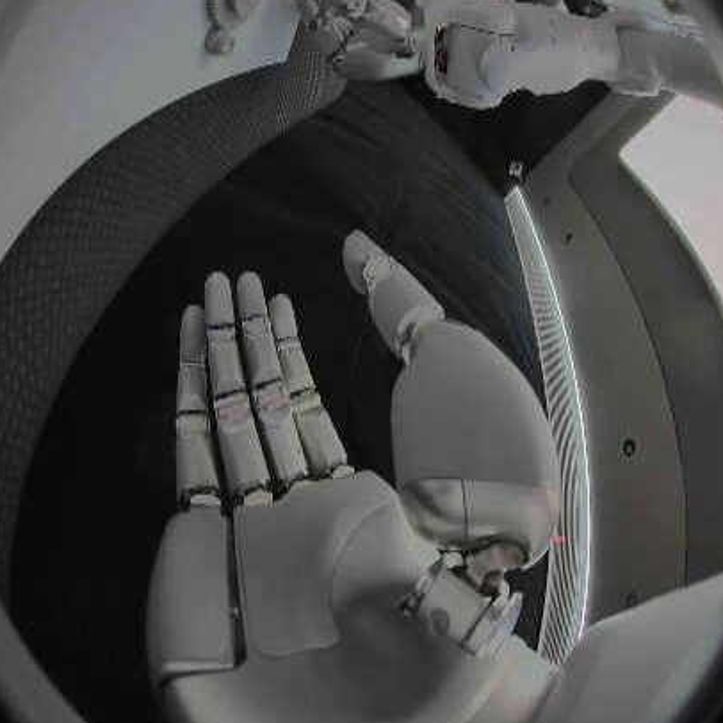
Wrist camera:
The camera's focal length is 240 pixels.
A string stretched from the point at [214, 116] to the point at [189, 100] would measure 5.5 centimetres.
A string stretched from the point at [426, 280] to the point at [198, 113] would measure 108.1 centimetres.
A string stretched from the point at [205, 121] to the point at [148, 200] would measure 9.2 centimetres.
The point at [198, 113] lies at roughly 15.3 centimetres from the camera.
